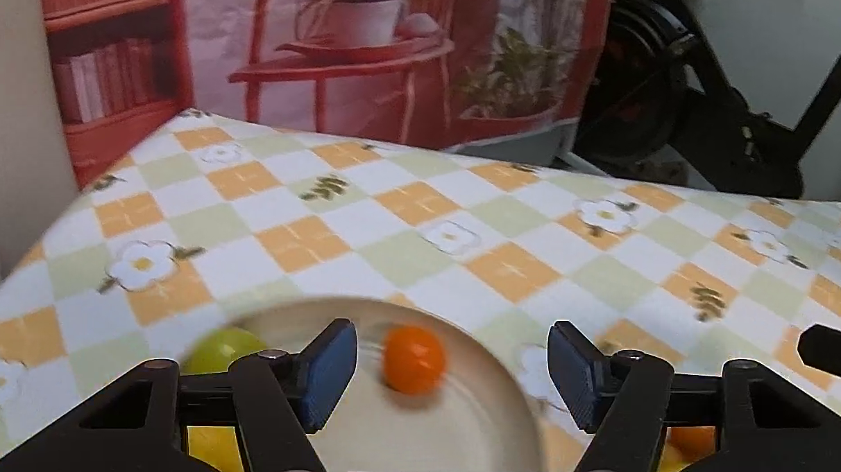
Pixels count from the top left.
the green fruit camera depth - 23 cm.
closer: the orange near (411, 351) or the exercise bike - The orange.
estimated width of the orange near (411, 351) - 3 cm.
